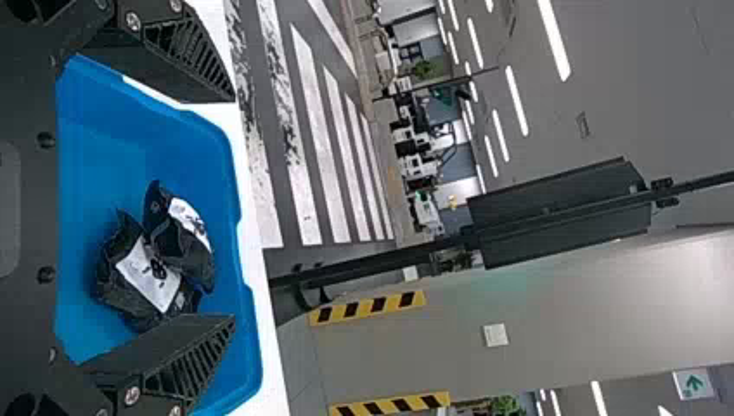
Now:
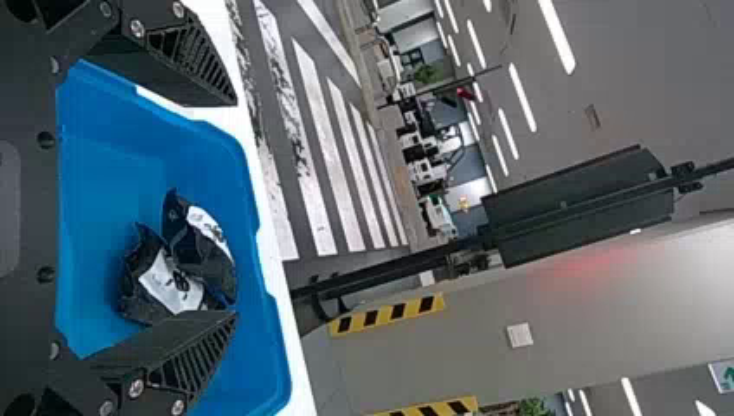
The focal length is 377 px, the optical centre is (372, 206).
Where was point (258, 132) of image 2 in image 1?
[250, 117]
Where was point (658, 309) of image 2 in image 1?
[630, 317]
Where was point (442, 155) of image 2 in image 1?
[433, 151]
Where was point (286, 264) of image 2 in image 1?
[269, 252]
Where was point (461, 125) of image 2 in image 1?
[454, 123]
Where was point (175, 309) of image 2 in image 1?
[152, 297]
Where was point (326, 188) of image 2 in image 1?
[315, 177]
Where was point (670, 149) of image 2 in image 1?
[654, 163]
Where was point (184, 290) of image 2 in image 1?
[161, 278]
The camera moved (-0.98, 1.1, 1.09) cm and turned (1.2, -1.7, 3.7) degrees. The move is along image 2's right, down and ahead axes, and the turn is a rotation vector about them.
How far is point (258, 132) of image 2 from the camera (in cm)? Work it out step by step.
Match in image 1: (250, 117)
Lens distortion: small
Corrected for the turn = (250, 117) rotated by (-1.2, 1.7, -3.7) degrees = (258, 134)
Parallax in y = 134 − 132 = 2 px, too small to triangulate
Depth by eye ≈ 244.7 cm
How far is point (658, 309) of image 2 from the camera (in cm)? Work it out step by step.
Match in image 1: (630, 317)
Lens distortion: small
Corrected for the turn = (630, 317) rotated by (-1.2, 1.7, -3.7) degrees = (656, 310)
Parallax in x = 656 − 658 = -2 px, too small to triangulate
Depth by eye ≈ 205.4 cm
